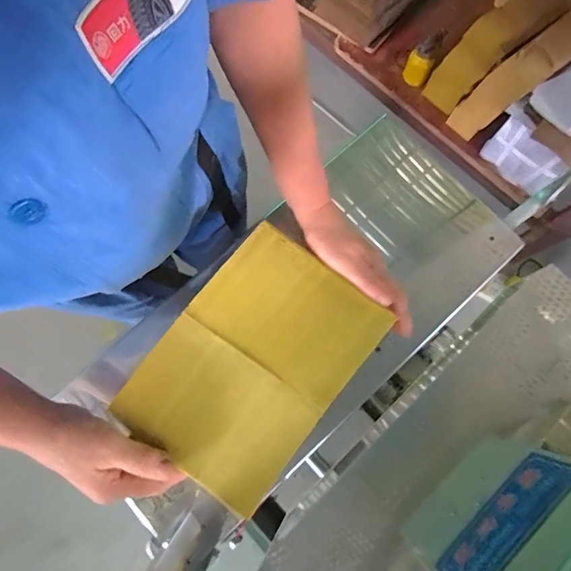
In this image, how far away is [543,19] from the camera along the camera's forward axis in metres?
0.807

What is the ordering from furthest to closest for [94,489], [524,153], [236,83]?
[524,153] → [236,83] → [94,489]

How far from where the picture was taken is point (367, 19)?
971mm

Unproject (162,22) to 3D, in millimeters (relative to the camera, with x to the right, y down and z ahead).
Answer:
(-58, -125, 188)

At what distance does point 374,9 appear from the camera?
95.7 centimetres

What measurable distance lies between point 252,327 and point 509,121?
2.558 ft

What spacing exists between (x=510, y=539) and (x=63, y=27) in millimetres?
709

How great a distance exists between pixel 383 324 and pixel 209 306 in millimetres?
166

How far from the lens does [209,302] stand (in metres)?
0.380

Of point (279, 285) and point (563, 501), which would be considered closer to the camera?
point (279, 285)

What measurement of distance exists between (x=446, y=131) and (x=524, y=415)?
71.7 centimetres

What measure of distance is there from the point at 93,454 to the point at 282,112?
331 millimetres

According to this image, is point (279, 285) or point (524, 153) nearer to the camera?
point (279, 285)

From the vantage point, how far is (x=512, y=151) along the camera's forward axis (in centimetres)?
88.5

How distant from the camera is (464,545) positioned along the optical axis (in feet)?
1.864

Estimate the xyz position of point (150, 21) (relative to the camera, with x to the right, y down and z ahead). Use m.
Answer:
(-0.063, -0.123, 0.185)

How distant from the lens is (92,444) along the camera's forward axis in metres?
0.328

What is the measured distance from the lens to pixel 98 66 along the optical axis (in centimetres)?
17.6

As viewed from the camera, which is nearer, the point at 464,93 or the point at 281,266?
the point at 281,266

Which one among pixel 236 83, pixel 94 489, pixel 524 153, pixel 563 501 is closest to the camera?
pixel 94 489

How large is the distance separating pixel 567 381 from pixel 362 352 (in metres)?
0.803

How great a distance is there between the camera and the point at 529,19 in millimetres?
814

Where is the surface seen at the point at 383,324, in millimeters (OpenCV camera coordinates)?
(92, 36, 371)
